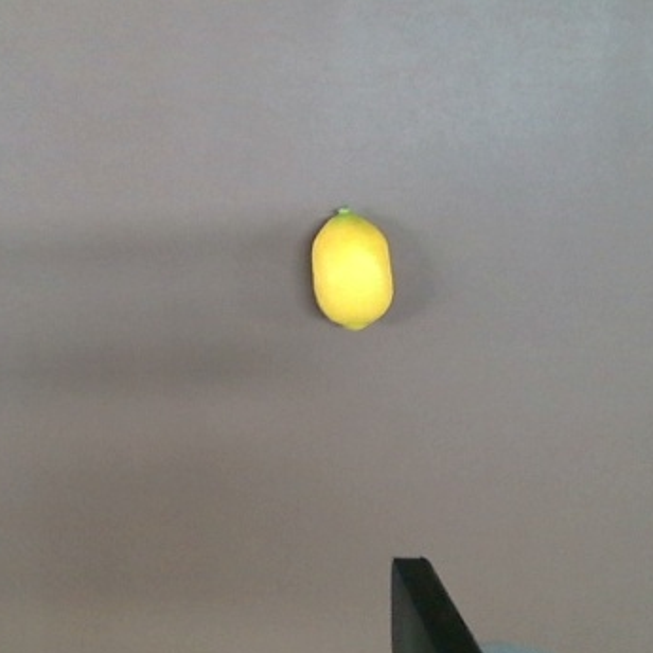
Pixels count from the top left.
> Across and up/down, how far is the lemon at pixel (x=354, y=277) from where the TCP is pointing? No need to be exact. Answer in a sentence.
The in-plane displacement between the gripper axis and the lemon at pixel (x=354, y=277) amounts to 11 centimetres to the right and 4 centimetres up.
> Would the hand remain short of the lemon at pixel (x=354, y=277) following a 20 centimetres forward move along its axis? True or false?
true
